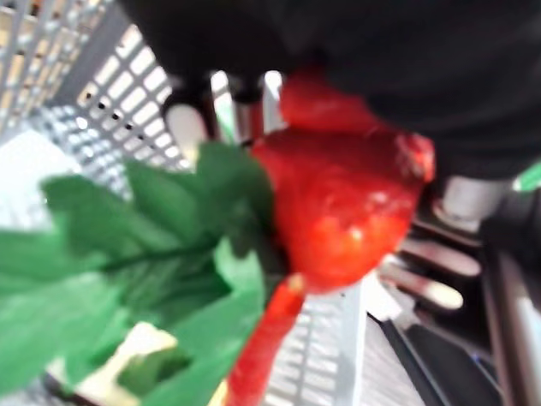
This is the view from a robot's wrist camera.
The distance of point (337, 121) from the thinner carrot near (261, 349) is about 11cm.
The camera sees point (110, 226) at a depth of 8cm.
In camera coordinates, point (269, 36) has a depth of 7cm.
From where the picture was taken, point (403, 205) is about 9cm away.
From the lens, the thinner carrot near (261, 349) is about 13cm away.
